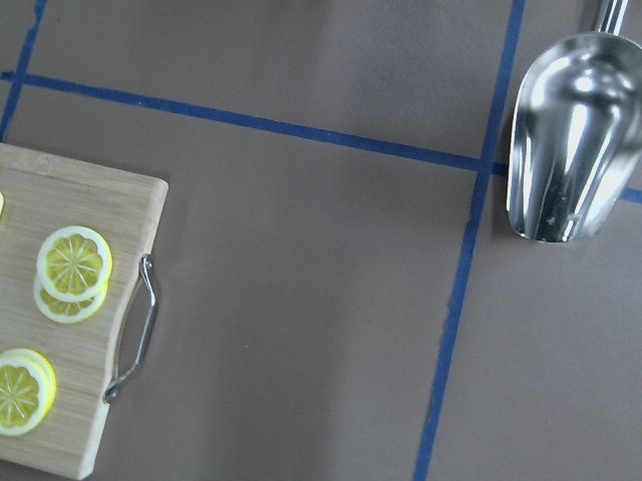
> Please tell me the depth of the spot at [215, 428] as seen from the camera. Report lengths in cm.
around 36 cm
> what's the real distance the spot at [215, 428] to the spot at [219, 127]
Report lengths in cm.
around 24 cm
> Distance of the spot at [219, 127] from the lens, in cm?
around 38 cm
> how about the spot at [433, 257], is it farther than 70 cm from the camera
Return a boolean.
false
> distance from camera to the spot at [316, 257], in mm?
around 369 mm
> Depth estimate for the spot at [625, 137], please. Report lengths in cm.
around 33 cm
